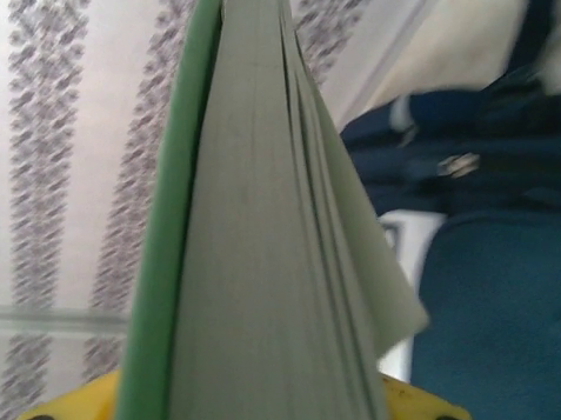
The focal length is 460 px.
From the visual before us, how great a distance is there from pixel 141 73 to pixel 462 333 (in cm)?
40.7

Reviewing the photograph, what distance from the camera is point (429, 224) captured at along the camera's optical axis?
10.82 inches

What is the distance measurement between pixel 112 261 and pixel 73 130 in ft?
0.987

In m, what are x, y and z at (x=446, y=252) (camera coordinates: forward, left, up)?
(0.254, -0.088, -0.022)

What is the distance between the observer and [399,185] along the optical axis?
0.307m

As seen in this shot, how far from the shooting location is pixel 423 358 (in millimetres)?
265

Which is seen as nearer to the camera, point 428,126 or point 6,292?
point 428,126

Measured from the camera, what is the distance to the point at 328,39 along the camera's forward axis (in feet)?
1.625

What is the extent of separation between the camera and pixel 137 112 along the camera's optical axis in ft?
1.746

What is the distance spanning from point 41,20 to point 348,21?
12.17 inches

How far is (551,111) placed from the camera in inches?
9.16

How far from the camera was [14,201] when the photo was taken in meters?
0.618

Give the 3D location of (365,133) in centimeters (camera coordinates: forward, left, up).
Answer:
(38.0, -6.8, 6.2)

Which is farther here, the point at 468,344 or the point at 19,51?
the point at 19,51

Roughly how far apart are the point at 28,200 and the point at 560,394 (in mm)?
636

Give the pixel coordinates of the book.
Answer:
(245, 257)

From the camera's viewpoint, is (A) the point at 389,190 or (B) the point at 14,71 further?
(B) the point at 14,71

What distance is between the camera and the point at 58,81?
0.481 meters
